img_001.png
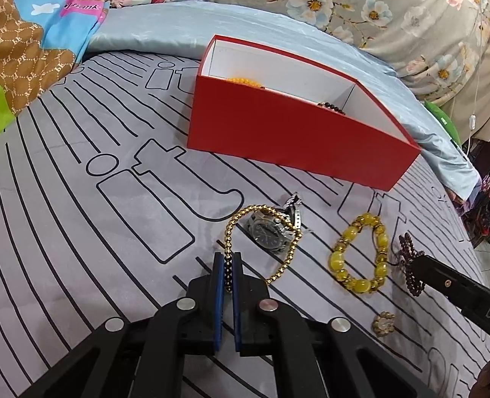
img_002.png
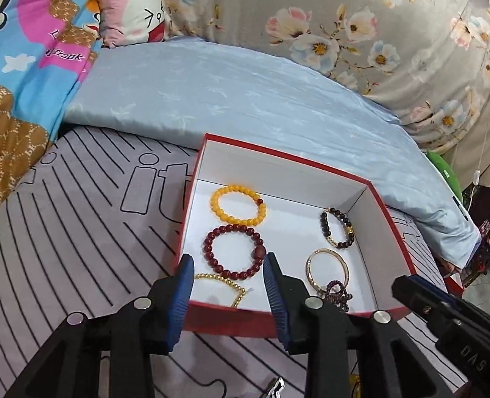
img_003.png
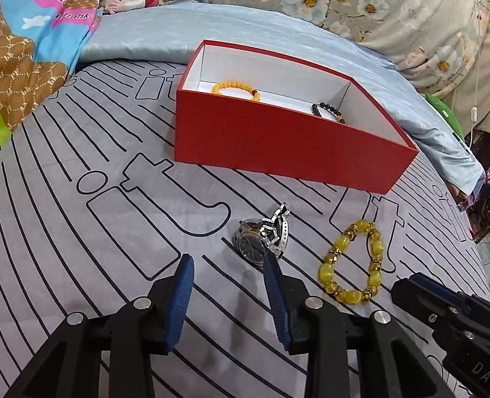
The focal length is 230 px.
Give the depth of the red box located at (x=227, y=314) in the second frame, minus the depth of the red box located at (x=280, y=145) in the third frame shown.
-0.058 metres
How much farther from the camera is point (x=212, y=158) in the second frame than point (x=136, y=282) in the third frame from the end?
0.148 metres
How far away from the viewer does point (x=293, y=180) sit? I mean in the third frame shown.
0.204 metres
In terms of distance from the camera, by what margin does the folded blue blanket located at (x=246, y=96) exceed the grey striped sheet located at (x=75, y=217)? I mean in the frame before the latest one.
0.272 metres
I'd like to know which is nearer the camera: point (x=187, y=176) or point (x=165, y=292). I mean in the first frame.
point (x=165, y=292)
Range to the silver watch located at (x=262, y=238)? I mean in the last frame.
0.146 metres
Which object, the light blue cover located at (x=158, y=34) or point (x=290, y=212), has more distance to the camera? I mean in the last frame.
the light blue cover located at (x=158, y=34)
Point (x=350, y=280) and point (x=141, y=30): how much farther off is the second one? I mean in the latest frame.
0.193 metres
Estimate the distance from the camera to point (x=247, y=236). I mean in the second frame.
0.239 metres
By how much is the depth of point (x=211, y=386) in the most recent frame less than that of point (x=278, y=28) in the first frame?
0.585 metres
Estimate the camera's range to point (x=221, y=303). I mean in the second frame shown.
0.179 metres
